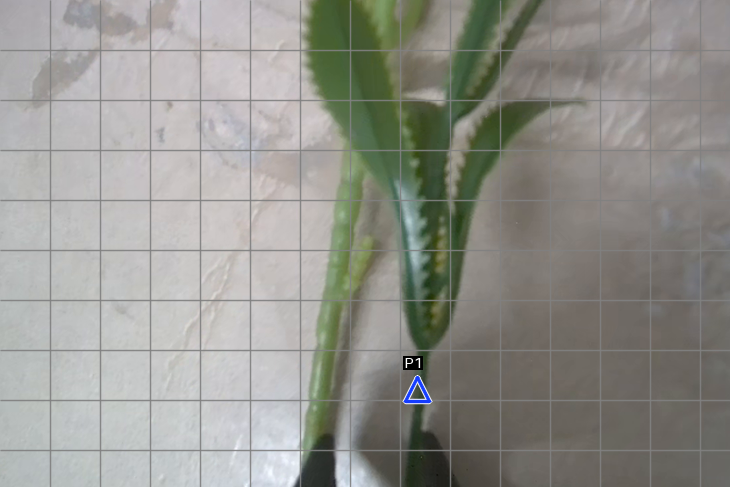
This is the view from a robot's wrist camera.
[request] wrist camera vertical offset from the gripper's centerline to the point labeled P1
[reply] About 0.6 in up.
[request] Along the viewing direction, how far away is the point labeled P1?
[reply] Estimated at 3.7 in.
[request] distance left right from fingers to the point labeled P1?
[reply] I'd say 0.3 in to the right.
